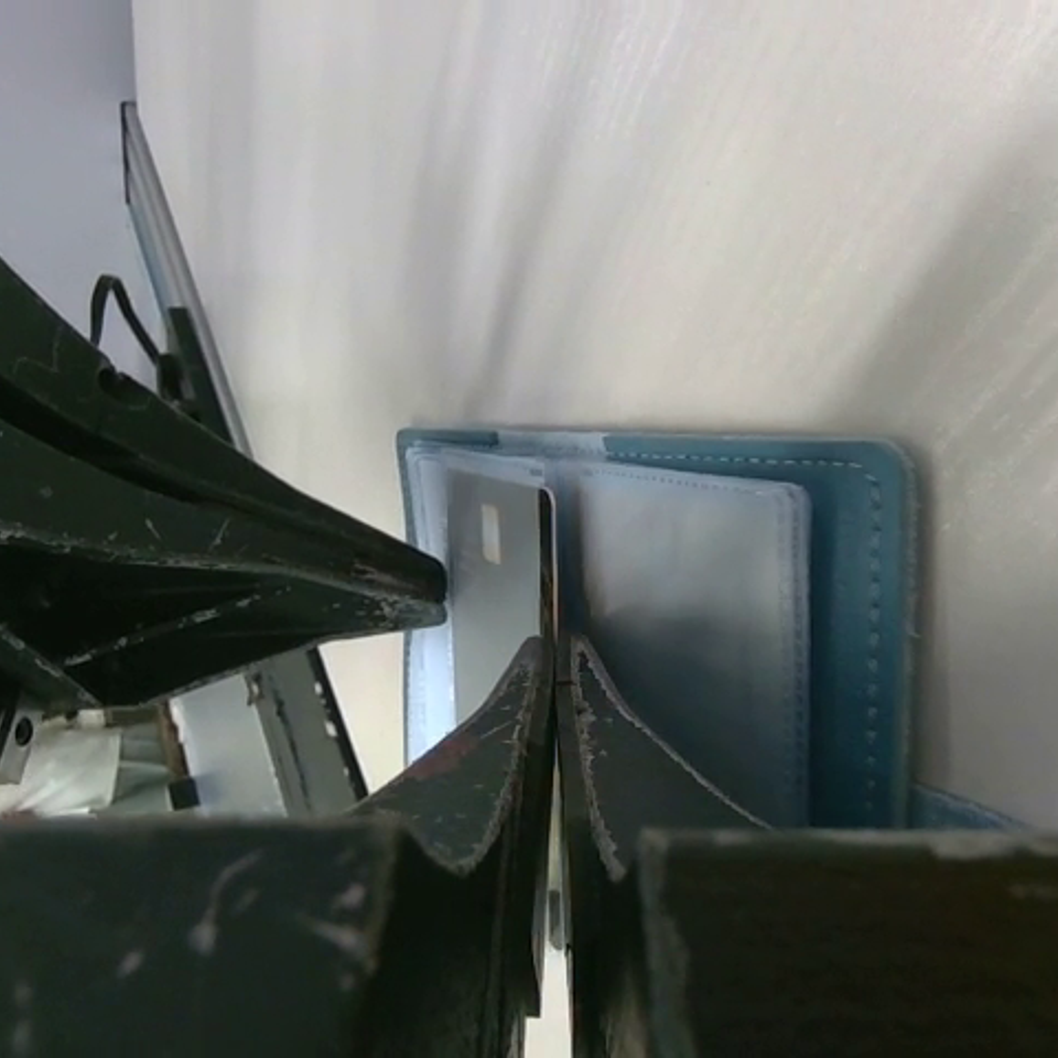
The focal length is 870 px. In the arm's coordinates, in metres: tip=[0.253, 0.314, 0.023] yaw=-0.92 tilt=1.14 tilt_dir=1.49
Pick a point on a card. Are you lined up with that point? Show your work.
Card: at (505, 585)
Spot straight below the gripper: (607, 642)
Error right in the picture: about -0.028 m
Error up in the picture: about 0.005 m
Picture right, in the arm's axes = (cos(yaw), sin(yaw)) = (cos(-0.92), sin(-0.92)) = (0.606, -0.796)
Picture up, in the arm's axes = (-sin(yaw), cos(yaw)) = (0.796, 0.606)
Move = error right * picture right + error up * picture up = -0.028 * (0.606, -0.796) + 0.005 * (0.796, 0.606) = (-0.013, 0.025) m
Target = tip + move = (0.253, 0.314) + (-0.013, 0.025) = (0.240, 0.339) m
Distance to move = sqrt((-0.013)^2 + 0.025^2) = 0.028 m
Lined up (within 0.02 m)? 0.028 >= 0.02, so no
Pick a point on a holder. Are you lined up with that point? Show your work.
Holder: at (856, 638)
Spot straight below the gripper: (607, 642)
Error right in the picture: about 0.056 m
Error up in the picture: about 0.019 m
Picture right, in the arm's axes = (cos(yaw), sin(yaw)) = (cos(-0.92), sin(-0.92)) = (0.606, -0.796)
Picture up, in the arm's axes = (-sin(yaw), cos(yaw)) = (0.796, 0.606)
Move = error right * picture right + error up * picture up = 0.056 * (0.606, -0.796) + 0.019 * (0.796, 0.606) = (0.049, -0.033) m
Target = tip + move = (0.253, 0.314) + (0.049, -0.033) = (0.302, 0.281) m
Distance to move = sqrt(0.049^2 + (-0.033)^2) = 0.059 m
Lined up (within 0.02 m)? 0.059 >= 0.02, so no
